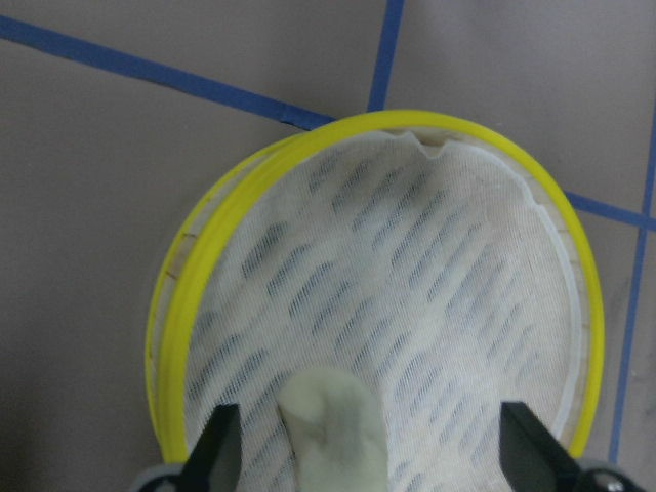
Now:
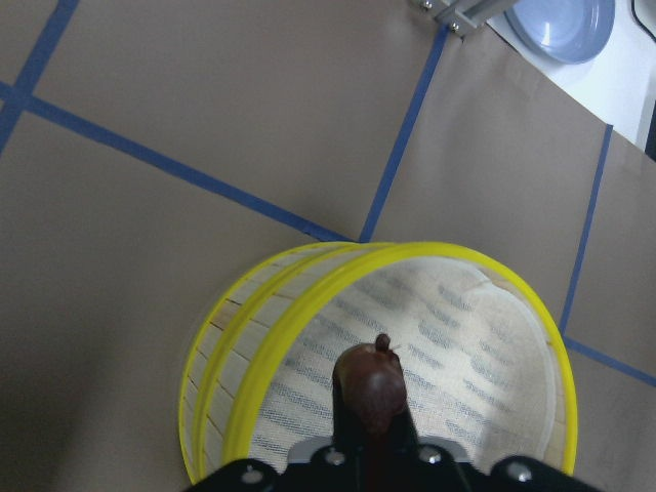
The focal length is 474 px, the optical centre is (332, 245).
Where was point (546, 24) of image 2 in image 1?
out of view
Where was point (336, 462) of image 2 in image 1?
on the gripper
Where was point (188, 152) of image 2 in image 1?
[81, 20]
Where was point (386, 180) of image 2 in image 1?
[390, 32]
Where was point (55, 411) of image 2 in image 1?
out of view
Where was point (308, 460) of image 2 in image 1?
on the gripper
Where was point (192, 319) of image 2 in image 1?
[143, 269]
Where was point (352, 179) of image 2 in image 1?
[340, 36]
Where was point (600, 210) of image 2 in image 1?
out of view
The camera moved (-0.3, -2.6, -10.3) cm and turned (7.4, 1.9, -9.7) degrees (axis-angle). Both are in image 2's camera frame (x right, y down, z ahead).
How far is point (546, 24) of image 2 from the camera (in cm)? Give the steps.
Same point in image 1: out of view, so can't triangulate
Depth by eye: about 47.9 cm
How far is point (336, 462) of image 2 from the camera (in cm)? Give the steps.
Same point in image 1: it moves with the camera, so can't triangulate
Depth by eye: about 11.1 cm
